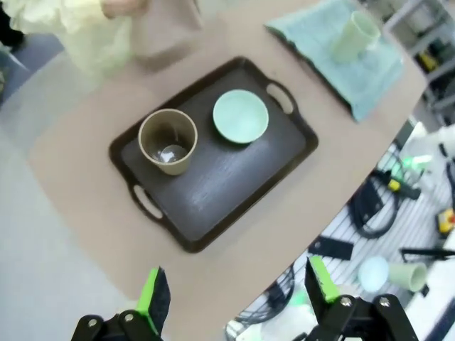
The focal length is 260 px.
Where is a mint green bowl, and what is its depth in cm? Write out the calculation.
Location: (240, 114)
Opposite edges: (213, 116), (268, 116)
Span in the image = 268 − 213 = 55 px
Actual span ≈ 11.3 cm
Depth = focal length × actual span / span in the image = 260 × 11.3 / 55 = 53.4 cm
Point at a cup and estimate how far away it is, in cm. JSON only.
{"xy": [168, 133], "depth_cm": 46.4}
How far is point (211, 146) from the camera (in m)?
0.546
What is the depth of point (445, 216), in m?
0.754
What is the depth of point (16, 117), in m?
1.276
